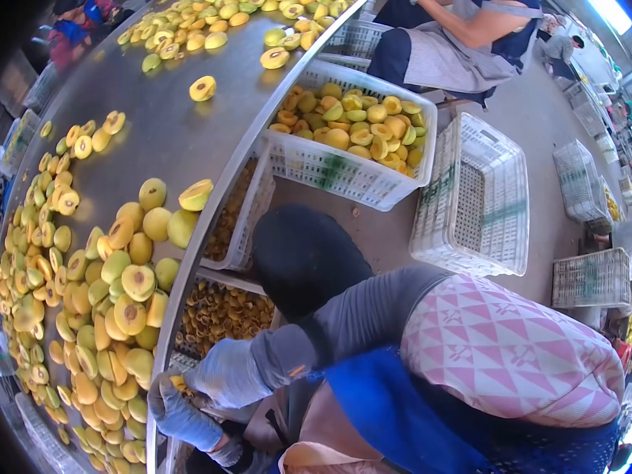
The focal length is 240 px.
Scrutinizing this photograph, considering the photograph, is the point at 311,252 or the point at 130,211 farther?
the point at 130,211

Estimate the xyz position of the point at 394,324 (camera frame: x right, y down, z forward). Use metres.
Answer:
(0.094, 0.106, 0.270)

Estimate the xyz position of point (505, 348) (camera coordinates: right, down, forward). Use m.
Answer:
(0.123, 0.072, 0.110)

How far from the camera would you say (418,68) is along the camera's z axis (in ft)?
1.793

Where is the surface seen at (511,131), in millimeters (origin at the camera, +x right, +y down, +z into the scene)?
(1197, -674, 1026)

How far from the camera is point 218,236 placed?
660 mm

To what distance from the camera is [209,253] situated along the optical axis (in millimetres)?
658

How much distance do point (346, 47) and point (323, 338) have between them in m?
1.197

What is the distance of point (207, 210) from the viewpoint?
0.363m

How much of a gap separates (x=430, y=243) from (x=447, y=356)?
0.611 metres

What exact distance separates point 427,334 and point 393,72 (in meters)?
0.729

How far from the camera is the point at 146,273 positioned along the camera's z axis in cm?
33.8

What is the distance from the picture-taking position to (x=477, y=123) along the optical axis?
0.661m

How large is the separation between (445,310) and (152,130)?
0.652 metres

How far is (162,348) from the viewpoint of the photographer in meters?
0.309

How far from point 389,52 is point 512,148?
0.638 m

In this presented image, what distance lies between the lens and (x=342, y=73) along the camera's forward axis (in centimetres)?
66.4

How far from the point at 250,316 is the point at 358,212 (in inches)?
20.13

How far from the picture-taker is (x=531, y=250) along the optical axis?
91.1cm
